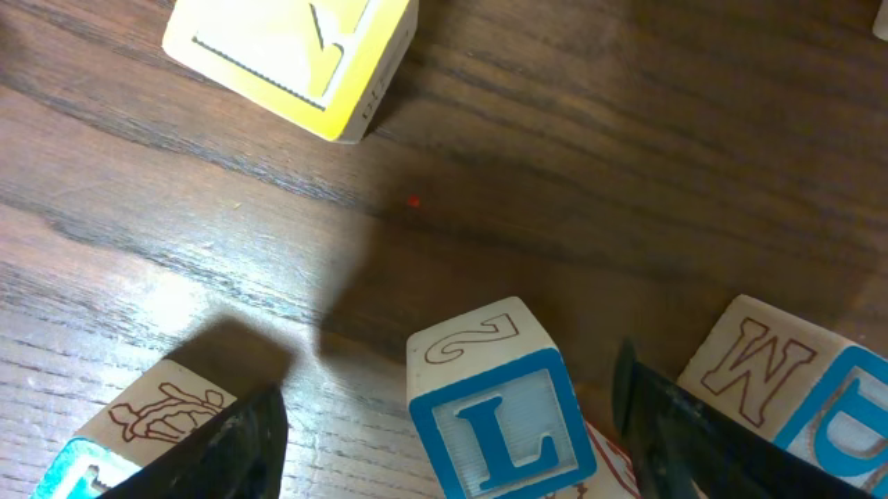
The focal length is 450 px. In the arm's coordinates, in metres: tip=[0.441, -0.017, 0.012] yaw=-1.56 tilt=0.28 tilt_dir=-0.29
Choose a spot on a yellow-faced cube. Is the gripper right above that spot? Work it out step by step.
Yellow-faced cube: at (307, 54)
Going straight down, the gripper lands at: (438, 412)
Offset right in the picture ≈ -0.022 m
Offset up in the picture ≈ 0.068 m
Picture right, in the arm's axes = (cos(yaw), sin(yaw)) = (cos(-1.56), sin(-1.56)) = (0.011, -1.000)
Picture up, in the arm's axes = (-sin(yaw), cos(yaw)) = (1.000, 0.011)
Move = offset right × picture right + offset up × picture up = -0.022 × (0.011, -1.000) + 0.068 × (1.000, 0.011) = (0.068, 0.023) m
New position = tip + move = (0.441, -0.017) + (0.068, 0.023) = (0.509, 0.006) m
Length of the move = √(0.068² + 0.023²) = 0.072 m
Lined up (within 0.02 m)? 0.072 ≥ 0.02, so no
